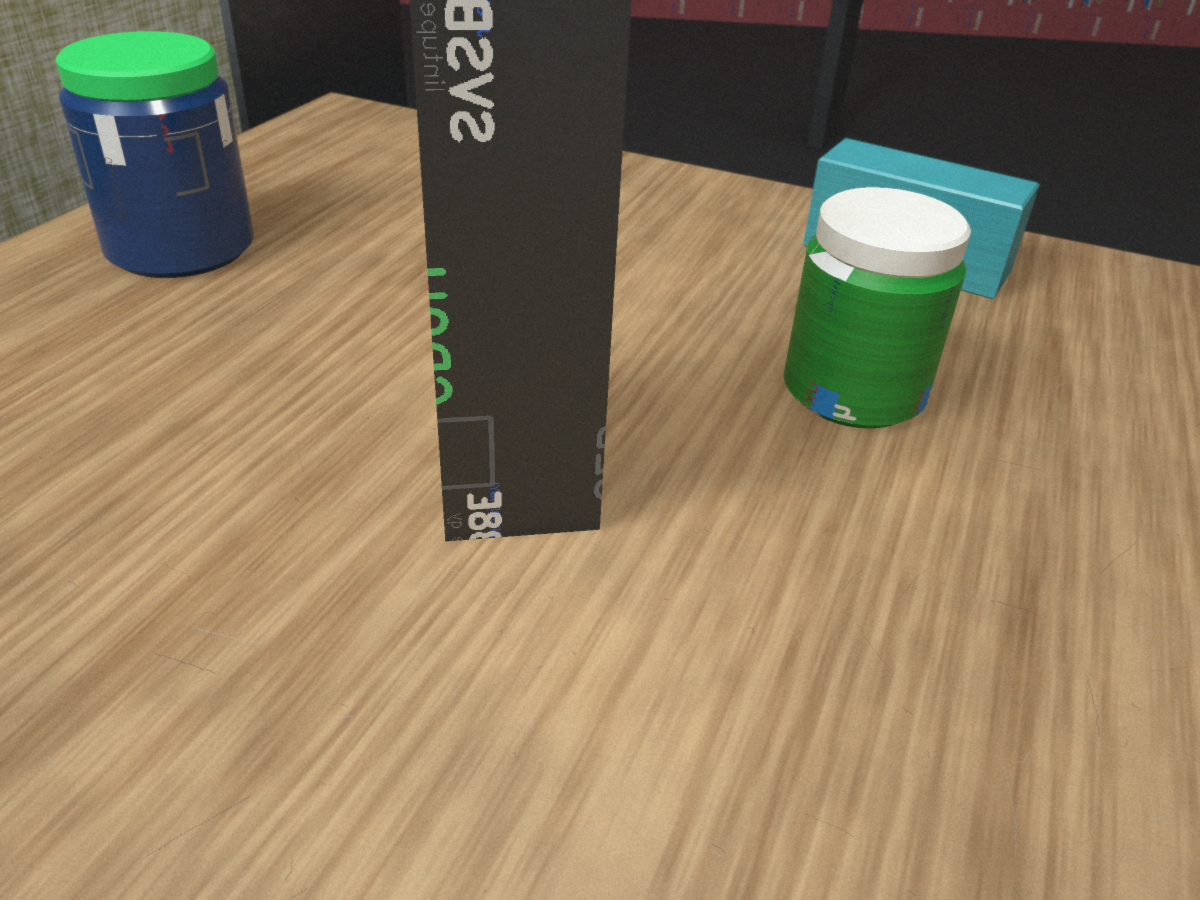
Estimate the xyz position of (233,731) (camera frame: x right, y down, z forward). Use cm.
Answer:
(-11.7, 9.0, 31.7)

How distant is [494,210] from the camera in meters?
0.312

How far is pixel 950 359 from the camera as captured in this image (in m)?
0.522

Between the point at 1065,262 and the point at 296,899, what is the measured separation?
566mm

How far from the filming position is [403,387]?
0.478 metres

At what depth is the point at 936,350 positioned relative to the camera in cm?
44.6

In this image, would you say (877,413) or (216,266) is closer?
(877,413)

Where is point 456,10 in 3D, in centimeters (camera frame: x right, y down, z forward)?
(-4.0, -12.2, 27.5)

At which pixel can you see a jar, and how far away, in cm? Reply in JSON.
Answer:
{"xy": [156, 152], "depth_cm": 50.7}

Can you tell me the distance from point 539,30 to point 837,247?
0.189 m

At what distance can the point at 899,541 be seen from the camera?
40.5cm

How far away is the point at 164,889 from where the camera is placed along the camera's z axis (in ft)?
0.903

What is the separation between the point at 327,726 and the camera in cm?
32.1

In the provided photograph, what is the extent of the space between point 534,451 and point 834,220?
0.553ft

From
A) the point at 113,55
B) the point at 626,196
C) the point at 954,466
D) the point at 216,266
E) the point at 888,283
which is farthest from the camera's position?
the point at 626,196

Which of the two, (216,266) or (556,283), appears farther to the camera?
(216,266)

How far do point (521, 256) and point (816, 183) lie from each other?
0.330 metres

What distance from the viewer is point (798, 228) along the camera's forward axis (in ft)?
2.116
